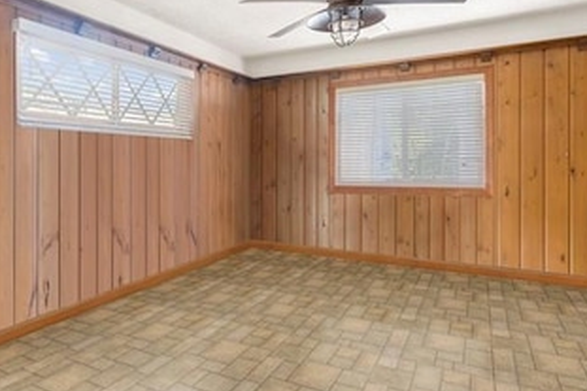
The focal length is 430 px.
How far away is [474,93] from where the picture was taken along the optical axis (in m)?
4.86

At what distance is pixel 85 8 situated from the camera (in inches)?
114

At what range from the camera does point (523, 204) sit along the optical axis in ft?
15.7

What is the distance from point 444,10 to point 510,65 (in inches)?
44.4

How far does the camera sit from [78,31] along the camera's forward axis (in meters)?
2.94

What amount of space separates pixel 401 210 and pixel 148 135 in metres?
2.92

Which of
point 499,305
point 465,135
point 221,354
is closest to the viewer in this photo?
point 221,354

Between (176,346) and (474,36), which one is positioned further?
(474,36)

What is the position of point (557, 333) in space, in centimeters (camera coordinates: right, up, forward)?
(168, -90, 342)

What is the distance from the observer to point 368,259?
5.30 m

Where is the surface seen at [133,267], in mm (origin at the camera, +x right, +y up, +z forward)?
(-1491, -643, 3715)

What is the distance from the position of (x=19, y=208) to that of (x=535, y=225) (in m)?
4.61

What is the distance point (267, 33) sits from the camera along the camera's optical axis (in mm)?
4374

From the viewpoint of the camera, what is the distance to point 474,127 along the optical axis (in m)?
4.88

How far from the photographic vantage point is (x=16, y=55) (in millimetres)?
2509

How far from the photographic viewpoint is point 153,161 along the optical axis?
12.8ft

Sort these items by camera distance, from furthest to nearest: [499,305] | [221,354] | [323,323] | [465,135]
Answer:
[465,135] → [499,305] → [323,323] → [221,354]

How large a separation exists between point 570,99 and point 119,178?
13.8ft

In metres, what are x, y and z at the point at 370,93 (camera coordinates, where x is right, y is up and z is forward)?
(0.80, 1.21, 5.21)

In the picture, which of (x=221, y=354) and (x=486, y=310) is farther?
(x=486, y=310)

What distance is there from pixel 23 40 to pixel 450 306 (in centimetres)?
382

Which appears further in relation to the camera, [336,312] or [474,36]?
[474,36]

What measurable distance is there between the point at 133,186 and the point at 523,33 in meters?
3.87
